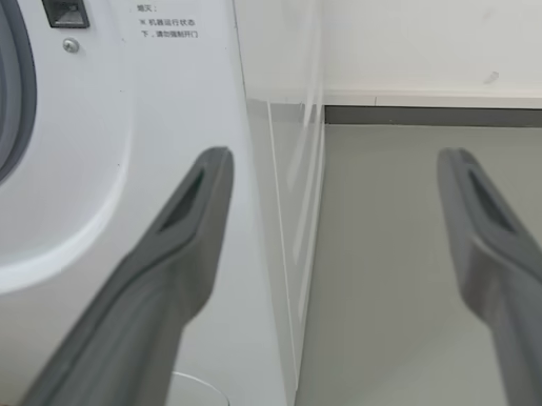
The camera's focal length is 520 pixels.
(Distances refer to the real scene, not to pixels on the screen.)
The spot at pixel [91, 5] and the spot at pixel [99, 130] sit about 3 inches from each other.
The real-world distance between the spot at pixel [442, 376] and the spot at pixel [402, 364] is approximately 2 inches.
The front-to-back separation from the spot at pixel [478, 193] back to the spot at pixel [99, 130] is 10 inches.
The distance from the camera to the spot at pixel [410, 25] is 34 inches.
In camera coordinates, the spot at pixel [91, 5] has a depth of 11 inches.
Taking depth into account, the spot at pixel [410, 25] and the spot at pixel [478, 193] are 33 inches apart.
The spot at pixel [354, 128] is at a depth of 40 inches.
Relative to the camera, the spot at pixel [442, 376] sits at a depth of 25 inches.
